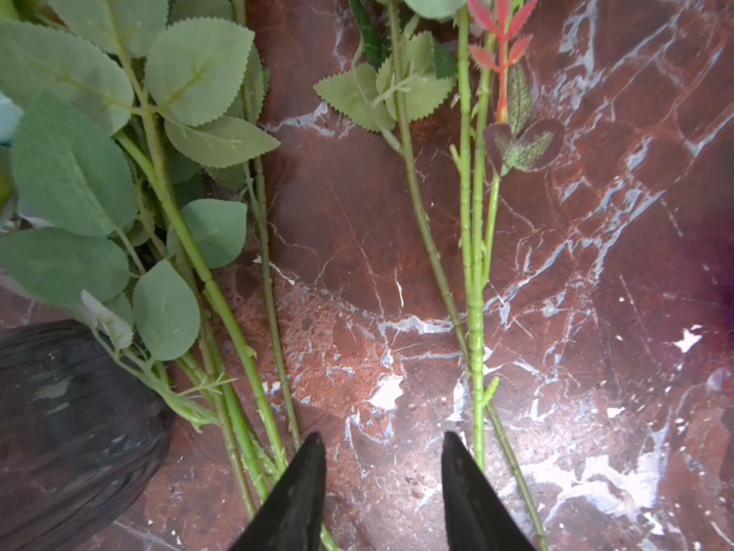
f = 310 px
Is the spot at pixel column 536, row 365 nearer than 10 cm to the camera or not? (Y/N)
N

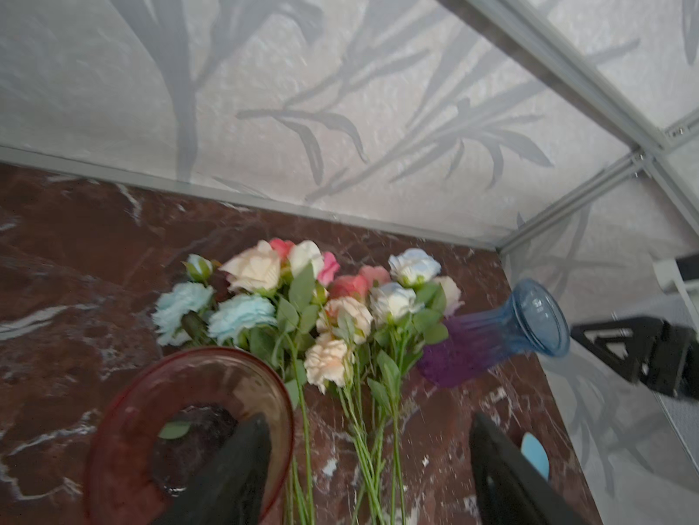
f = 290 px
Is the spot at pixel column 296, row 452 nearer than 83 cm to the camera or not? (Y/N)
Y

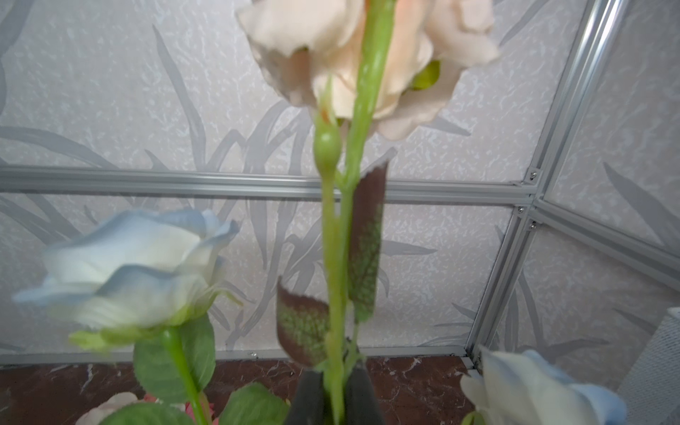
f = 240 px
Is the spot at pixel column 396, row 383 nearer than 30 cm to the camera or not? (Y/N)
N

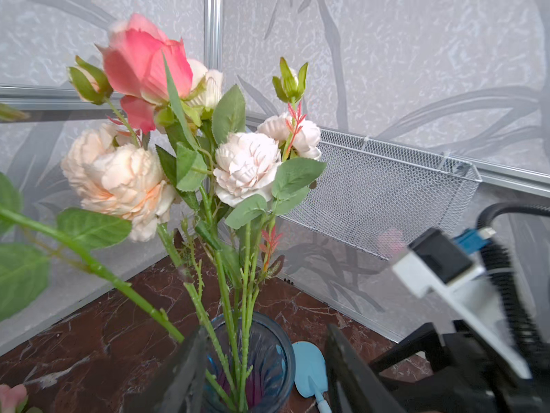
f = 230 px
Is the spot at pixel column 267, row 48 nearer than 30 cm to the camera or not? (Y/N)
N

